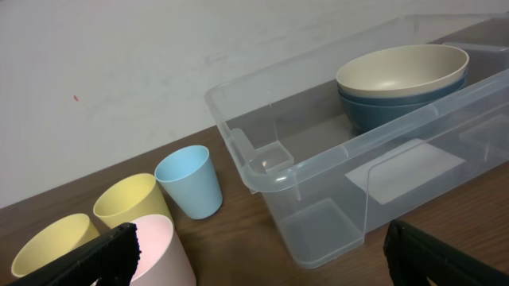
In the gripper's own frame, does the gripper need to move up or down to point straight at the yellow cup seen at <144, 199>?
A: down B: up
A
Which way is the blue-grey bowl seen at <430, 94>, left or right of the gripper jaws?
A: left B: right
B
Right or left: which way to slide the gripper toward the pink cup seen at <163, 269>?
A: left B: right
A
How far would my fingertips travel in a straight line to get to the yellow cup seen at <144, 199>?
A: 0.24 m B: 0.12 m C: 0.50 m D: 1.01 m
A
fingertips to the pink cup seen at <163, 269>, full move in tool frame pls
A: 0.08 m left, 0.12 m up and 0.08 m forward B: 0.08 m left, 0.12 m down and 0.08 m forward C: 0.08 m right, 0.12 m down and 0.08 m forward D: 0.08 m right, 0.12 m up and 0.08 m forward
B
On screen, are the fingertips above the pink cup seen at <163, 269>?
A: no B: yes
B
